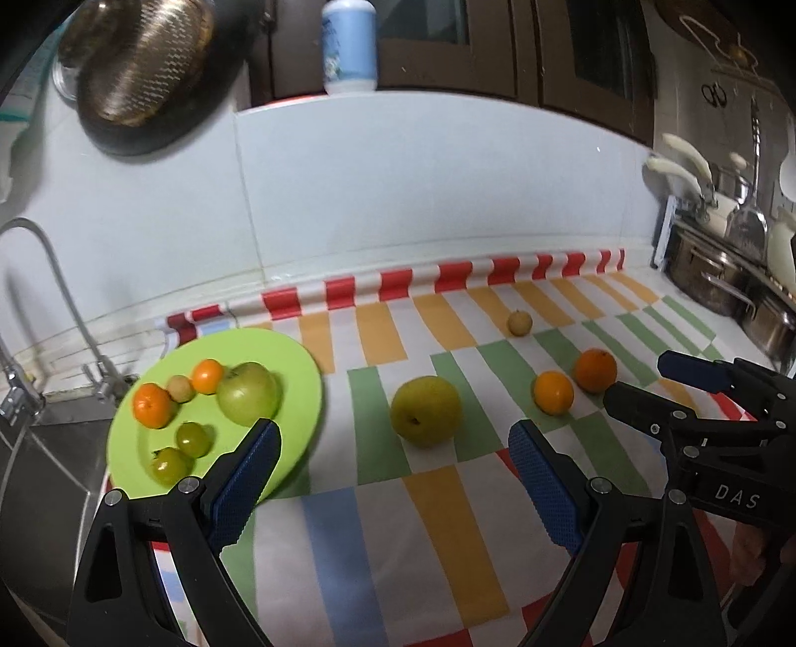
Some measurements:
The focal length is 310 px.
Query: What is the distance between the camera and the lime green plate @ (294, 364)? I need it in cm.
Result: Its depth is about 26.4 centimetres.
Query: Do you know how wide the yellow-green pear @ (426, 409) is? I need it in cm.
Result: Approximately 4.9 centimetres.
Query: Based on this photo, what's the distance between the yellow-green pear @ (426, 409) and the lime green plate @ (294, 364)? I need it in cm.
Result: Approximately 13.5 centimetres.
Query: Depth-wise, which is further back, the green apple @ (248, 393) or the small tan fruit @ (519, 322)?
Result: The small tan fruit.
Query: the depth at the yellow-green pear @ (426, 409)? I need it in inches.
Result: The depth is 7.5 inches.
